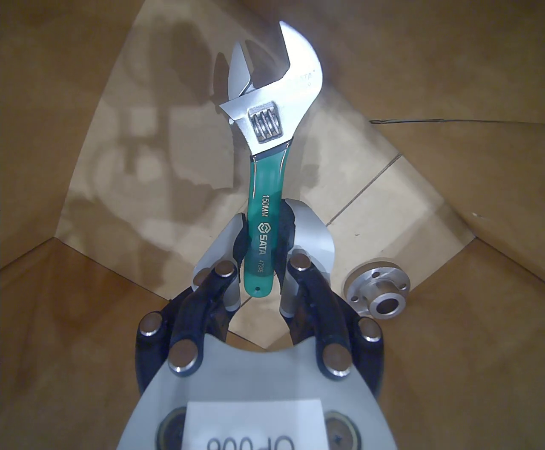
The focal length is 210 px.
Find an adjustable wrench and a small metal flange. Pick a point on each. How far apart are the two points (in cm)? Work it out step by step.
Adjustable wrench: pixel (273, 115), depth ≈ 9.5 cm
Small metal flange: pixel (377, 293), depth ≈ 16.1 cm
Gap across the image ≈ 14.0 cm
Depth gap = 16.1 − 9.5 = 6.6 cm
Straight-line distance = √(gap across the image² + depth gap²) = √(14.0² + 6.6²) = 15.5 cm
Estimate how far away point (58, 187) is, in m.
0.139
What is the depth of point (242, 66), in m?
0.097
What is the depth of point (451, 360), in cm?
13.3
